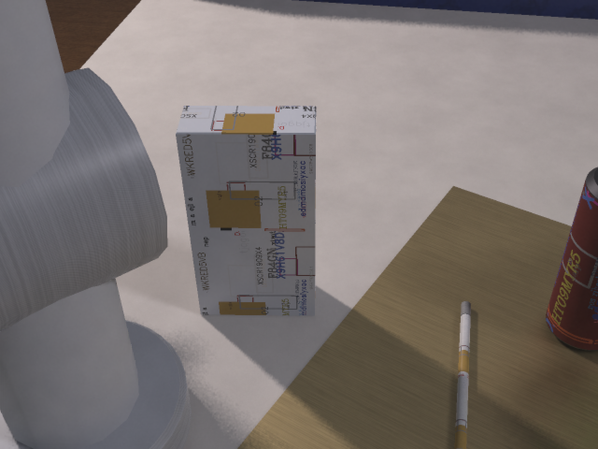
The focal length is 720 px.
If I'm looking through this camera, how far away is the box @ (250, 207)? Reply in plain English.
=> The camera's distance to the box @ (250, 207) comes out to 488 mm.
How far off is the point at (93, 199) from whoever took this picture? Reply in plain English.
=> The estimated depth of the point at (93, 199) from the camera is 329 mm.
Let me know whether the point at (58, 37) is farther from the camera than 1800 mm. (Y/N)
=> Y.
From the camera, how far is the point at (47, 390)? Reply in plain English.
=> The point at (47, 390) appears at a camera distance of 388 mm.
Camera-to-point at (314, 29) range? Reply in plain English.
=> The camera sees the point at (314, 29) at a depth of 956 mm.
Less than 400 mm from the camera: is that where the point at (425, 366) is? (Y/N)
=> N.
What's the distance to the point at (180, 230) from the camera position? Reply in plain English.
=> In this image, the depth of the point at (180, 230) is roughly 636 mm.
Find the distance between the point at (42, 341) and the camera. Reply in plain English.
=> The picture puts the point at (42, 341) at a depth of 367 mm.
